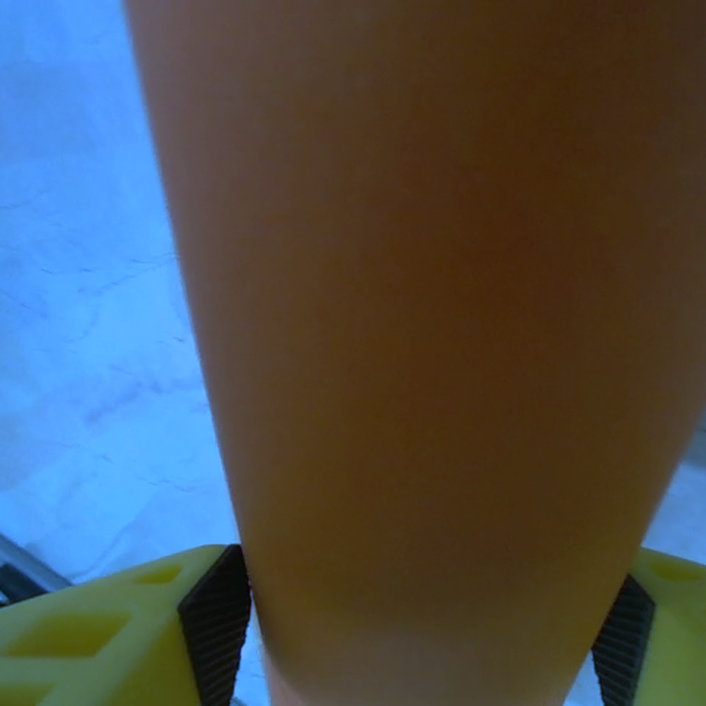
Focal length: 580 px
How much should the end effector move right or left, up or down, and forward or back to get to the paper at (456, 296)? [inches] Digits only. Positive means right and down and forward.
[0.1, -2.2, -0.9]

